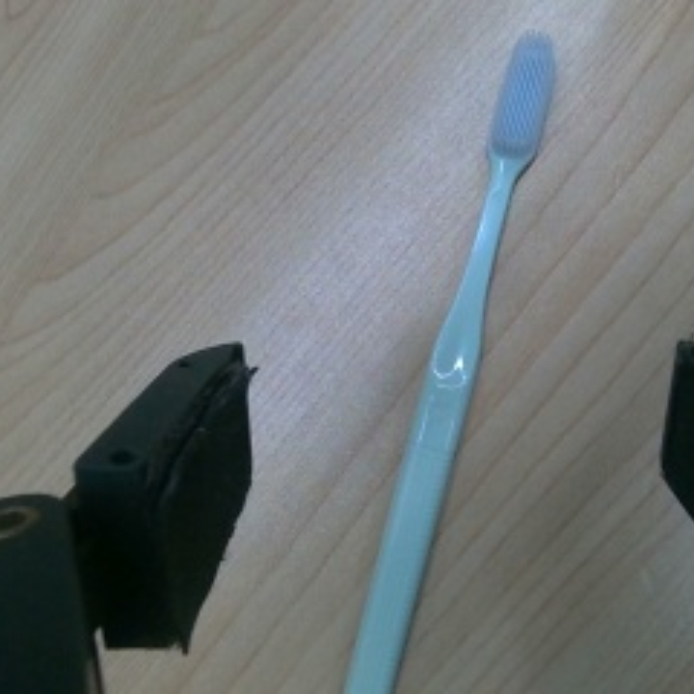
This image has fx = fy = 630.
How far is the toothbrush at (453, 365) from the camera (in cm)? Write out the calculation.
Real size ≈ 1.2 cm
Endpoints: (432, 360), (477, 372)
Size in pixels = sqrt((477 - 432)^2 + (372 - 360)^2) = 47 px
Distance = focal length * real size / size in pixels = 630 * 1.2 / 47 = 16.1 cm
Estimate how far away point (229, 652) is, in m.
0.181
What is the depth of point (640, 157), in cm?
15.4
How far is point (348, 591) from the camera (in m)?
0.174
